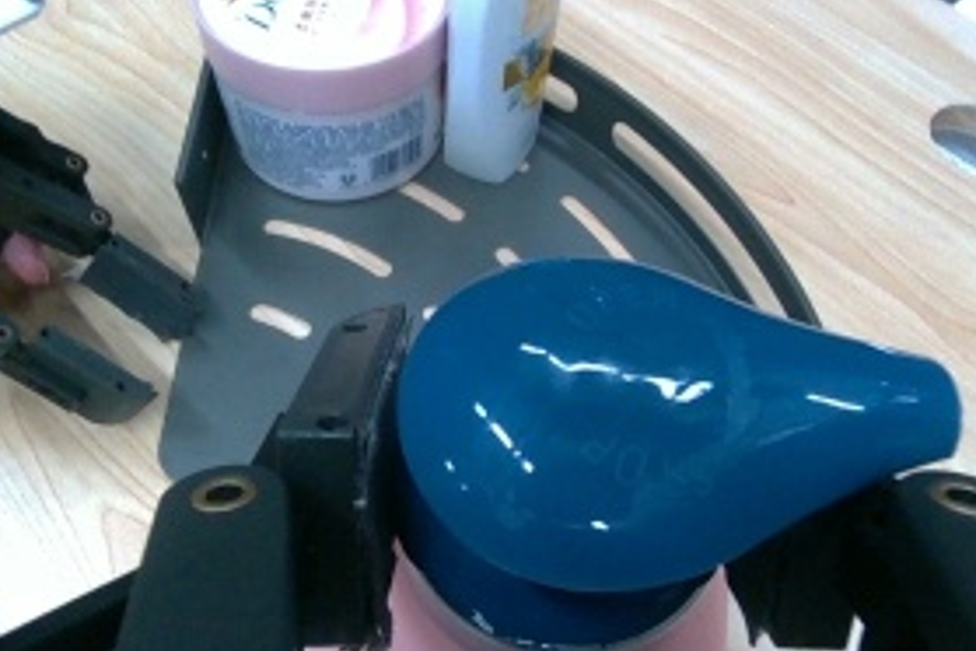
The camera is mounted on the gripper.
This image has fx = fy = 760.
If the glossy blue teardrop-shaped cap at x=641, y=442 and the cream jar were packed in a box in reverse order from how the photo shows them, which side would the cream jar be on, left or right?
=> right
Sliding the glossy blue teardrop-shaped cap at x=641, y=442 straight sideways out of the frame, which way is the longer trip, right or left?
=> left
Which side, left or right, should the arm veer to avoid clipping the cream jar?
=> right
